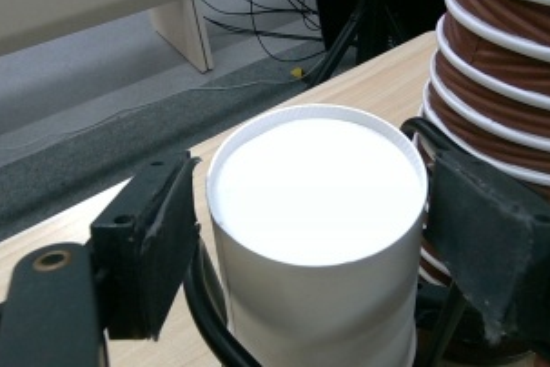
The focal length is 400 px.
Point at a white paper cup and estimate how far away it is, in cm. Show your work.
Pixel: (316, 188)
Edges: (216, 236), (420, 236)
Size in the image = 420 - 216 = 204 px
Actual size: about 4.4 cm
Depth = focal length * actual size / size in the image = 400 * 4.4 / 204 = 8.6 cm
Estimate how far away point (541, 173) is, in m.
0.128
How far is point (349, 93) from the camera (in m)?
0.388
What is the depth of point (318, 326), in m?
0.083
